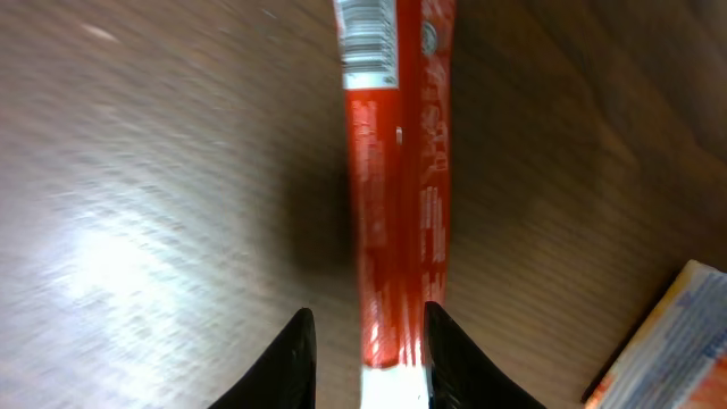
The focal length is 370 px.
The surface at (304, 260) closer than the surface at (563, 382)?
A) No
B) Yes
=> B) Yes
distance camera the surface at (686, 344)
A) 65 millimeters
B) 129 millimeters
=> B) 129 millimeters
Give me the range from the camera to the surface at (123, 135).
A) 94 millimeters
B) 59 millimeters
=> A) 94 millimeters
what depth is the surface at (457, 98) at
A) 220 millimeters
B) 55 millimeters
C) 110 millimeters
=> C) 110 millimeters
